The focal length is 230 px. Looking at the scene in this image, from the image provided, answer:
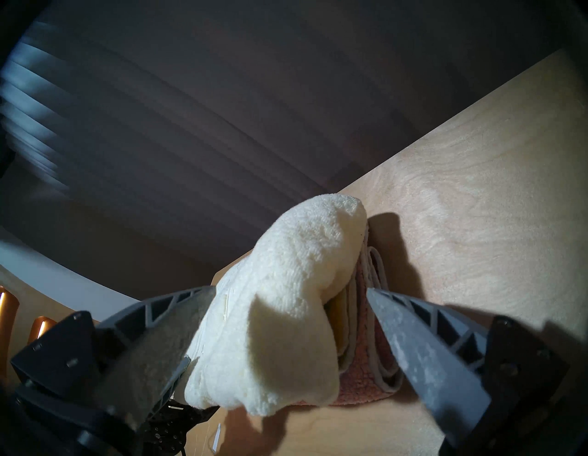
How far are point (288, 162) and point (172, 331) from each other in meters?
0.962

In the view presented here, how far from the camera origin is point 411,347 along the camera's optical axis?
0.072 m

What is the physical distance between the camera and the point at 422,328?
0.068 metres

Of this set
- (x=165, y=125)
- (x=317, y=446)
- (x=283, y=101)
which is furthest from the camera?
(x=165, y=125)

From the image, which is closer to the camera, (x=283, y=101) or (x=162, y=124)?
(x=283, y=101)

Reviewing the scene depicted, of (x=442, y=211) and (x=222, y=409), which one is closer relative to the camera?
(x=442, y=211)

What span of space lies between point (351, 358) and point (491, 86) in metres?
0.886

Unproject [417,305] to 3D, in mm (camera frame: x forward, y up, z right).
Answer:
(81, -30, 48)

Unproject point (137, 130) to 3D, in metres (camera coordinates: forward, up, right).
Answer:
(0.977, 0.461, -0.739)

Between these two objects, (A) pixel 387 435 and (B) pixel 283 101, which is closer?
(A) pixel 387 435

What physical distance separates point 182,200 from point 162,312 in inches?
57.49

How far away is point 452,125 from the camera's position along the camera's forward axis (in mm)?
202

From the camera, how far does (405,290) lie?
0.576ft

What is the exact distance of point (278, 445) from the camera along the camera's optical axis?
0.195 meters

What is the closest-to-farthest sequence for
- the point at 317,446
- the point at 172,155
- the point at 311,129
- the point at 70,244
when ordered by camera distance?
1. the point at 317,446
2. the point at 311,129
3. the point at 172,155
4. the point at 70,244

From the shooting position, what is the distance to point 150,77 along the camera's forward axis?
2.452ft

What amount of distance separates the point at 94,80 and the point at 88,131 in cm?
38.0

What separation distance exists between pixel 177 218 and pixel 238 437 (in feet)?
5.124

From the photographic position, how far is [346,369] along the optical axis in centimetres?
13.3

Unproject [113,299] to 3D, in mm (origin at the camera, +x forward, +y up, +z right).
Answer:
(1205, -443, -1070)

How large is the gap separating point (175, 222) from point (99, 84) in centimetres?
102.7

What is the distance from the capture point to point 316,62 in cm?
63.5

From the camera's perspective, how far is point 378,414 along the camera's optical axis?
0.463 feet
